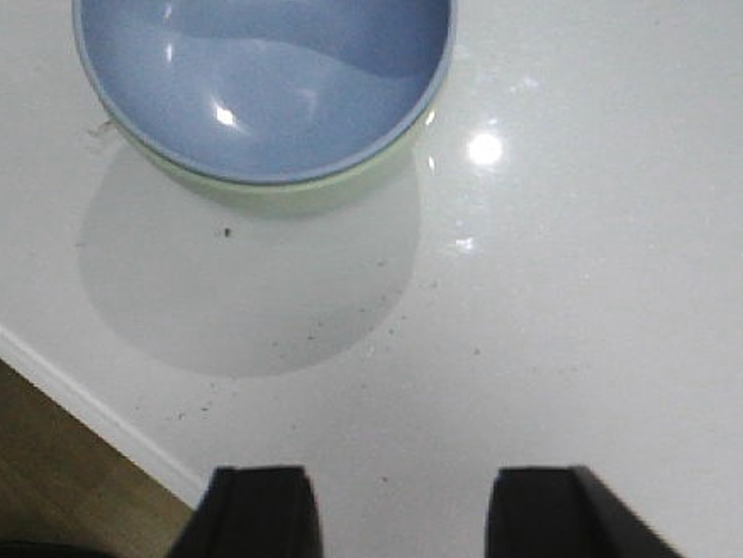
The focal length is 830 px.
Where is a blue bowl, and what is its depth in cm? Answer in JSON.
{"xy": [265, 50], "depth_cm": 36.3}
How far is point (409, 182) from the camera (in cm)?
35.9
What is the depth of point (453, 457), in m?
0.32
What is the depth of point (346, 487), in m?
0.31
